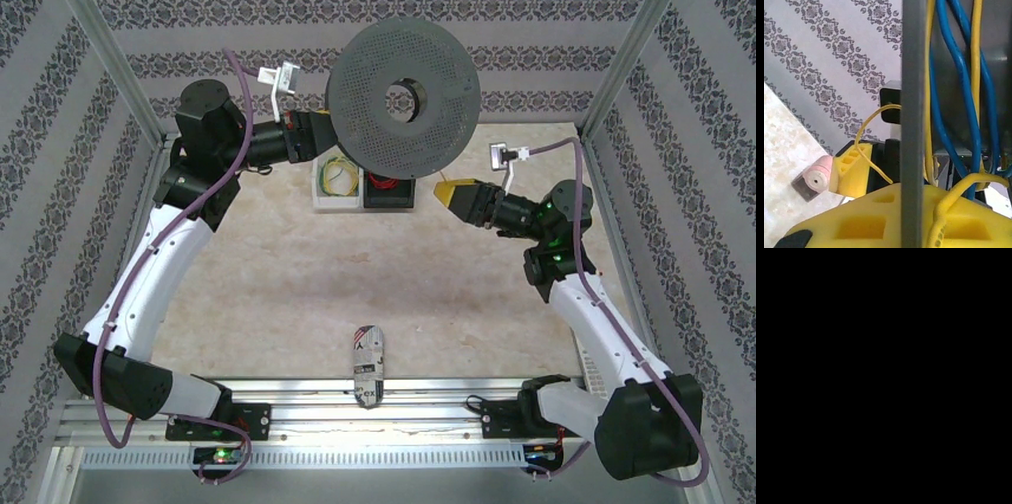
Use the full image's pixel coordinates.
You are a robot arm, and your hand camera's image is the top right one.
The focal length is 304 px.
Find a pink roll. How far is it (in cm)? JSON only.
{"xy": [816, 177], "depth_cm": 61.8}
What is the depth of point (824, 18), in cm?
76.6
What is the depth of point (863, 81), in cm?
79.2
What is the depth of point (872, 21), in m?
0.74
